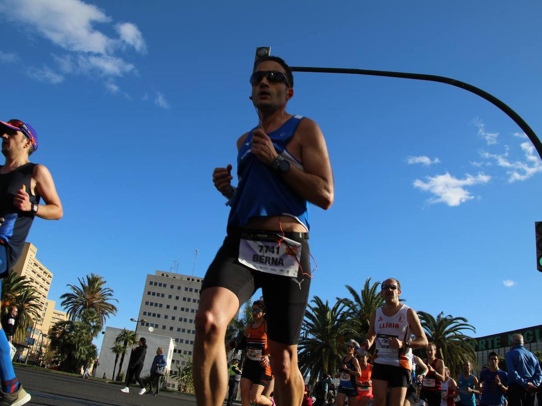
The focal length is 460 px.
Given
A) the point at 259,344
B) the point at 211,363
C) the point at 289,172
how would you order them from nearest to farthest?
the point at 211,363 < the point at 289,172 < the point at 259,344

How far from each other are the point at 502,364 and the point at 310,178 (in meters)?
54.2

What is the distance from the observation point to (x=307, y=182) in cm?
264

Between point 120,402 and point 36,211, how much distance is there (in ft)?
23.2

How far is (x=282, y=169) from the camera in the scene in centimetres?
261

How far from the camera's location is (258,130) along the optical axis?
271 centimetres

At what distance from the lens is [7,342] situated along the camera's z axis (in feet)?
12.0

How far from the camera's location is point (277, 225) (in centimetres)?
264

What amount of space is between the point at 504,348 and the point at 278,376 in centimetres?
8005

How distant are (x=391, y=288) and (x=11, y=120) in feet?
16.3

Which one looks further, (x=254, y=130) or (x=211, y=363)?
(x=254, y=130)

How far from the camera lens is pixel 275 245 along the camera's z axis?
8.43 feet

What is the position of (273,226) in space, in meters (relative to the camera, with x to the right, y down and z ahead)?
(0.02, 0.13, 2.64)

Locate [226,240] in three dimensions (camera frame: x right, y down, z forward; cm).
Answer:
(-26, 22, 267)

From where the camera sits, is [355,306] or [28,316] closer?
[355,306]

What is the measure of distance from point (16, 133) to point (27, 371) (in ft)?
53.6

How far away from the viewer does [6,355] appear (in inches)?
145

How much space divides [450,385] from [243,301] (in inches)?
484

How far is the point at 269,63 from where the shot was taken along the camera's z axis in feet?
10.2

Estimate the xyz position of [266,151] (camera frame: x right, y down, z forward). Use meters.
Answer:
(-0.02, -0.29, 2.62)

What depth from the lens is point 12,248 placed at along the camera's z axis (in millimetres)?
3630

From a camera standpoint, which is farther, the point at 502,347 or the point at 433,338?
the point at 502,347

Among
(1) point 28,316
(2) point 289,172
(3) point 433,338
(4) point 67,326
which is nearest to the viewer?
(2) point 289,172
